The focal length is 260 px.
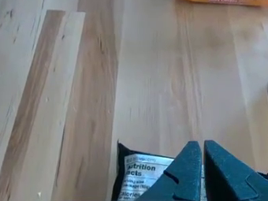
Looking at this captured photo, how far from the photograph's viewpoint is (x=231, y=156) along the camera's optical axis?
0.081 metres

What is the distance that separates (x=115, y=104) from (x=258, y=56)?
0.579 feet

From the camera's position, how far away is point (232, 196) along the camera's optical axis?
5.9 centimetres

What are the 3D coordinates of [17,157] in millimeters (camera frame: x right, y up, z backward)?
(-98, -49, -237)

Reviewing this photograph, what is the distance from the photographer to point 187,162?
0.078m

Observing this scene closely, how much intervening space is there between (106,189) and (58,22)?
19.8 cm

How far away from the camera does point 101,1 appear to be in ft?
1.082

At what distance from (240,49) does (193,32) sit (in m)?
0.060

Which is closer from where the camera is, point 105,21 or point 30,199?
point 30,199

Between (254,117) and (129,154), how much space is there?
0.132m

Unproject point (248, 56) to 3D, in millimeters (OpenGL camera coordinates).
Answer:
(136, 53, -286)

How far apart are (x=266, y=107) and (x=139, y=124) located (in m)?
0.135

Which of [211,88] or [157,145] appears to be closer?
[157,145]

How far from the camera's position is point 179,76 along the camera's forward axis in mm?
273

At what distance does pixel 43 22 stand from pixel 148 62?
0.130 m

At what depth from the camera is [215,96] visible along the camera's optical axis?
260mm

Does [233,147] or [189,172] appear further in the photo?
[233,147]

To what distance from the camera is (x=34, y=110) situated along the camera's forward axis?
259mm

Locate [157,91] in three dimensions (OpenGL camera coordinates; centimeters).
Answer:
(2.5, 0.9, -26.4)

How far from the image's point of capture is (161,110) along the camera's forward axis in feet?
0.833

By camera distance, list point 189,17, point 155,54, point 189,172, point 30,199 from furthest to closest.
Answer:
point 189,17 → point 155,54 → point 30,199 → point 189,172

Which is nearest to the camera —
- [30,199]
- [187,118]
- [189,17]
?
[30,199]

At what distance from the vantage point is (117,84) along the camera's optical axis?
0.887ft
